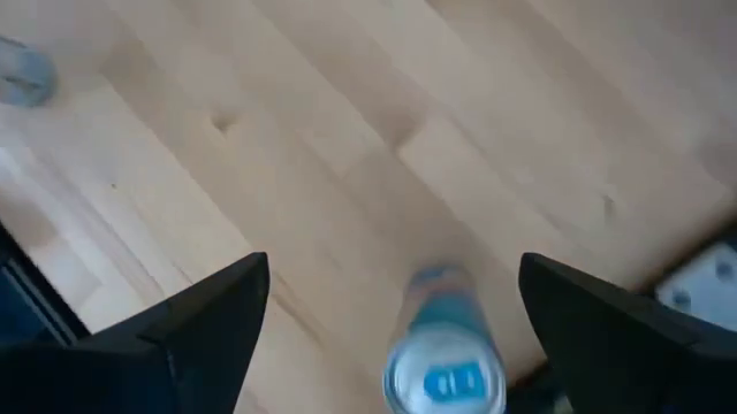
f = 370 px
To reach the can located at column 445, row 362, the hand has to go right.
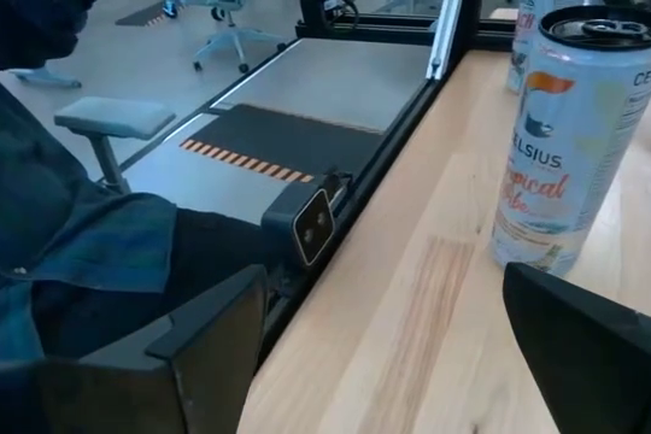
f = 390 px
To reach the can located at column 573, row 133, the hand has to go right.
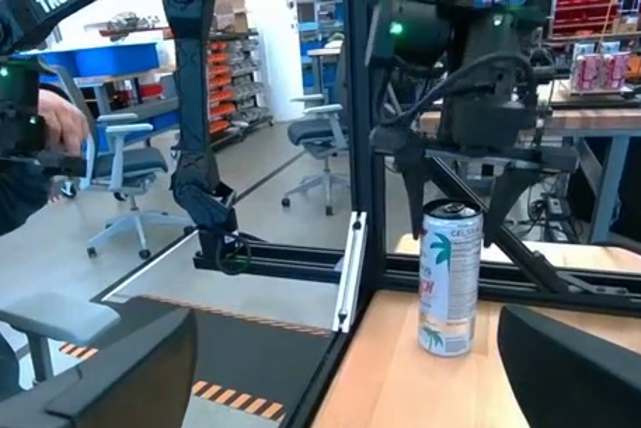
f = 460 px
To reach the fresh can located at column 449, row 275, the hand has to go right.
